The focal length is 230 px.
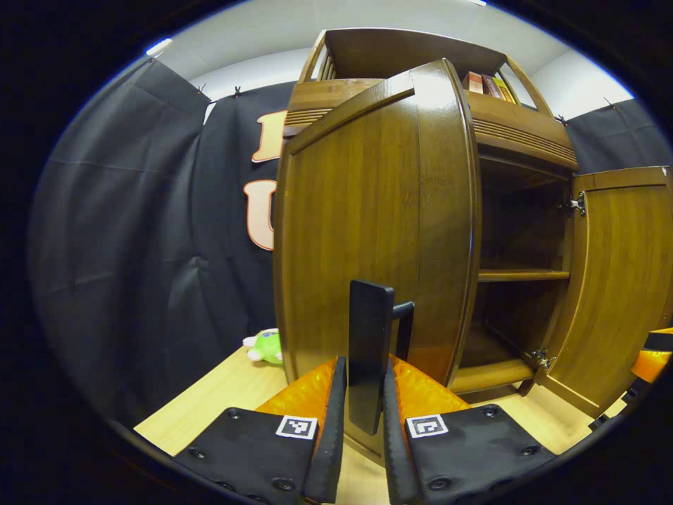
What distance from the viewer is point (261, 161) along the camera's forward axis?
2.720ft

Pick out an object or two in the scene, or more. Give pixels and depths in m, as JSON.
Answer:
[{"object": "green plush toy", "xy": [266, 346], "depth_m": 0.553}]

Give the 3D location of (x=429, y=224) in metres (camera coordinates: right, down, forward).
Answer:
(0.060, -0.021, 0.136)

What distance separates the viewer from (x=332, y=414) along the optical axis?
7.3cm

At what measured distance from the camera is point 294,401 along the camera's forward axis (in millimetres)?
84

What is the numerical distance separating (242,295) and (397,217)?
3.149 feet

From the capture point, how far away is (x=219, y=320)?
0.919m

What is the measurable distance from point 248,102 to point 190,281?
998 mm

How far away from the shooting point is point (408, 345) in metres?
0.141

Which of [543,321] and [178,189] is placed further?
[178,189]

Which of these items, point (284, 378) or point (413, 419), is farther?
point (284, 378)

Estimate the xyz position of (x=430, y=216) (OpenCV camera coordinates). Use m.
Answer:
(0.061, -0.027, 0.134)

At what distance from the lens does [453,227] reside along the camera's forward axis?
120 mm

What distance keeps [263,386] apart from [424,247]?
0.558m

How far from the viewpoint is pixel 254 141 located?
820 mm

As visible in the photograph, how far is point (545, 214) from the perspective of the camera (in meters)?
0.330

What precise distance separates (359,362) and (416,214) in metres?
0.117

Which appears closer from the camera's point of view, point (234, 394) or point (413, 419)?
point (413, 419)
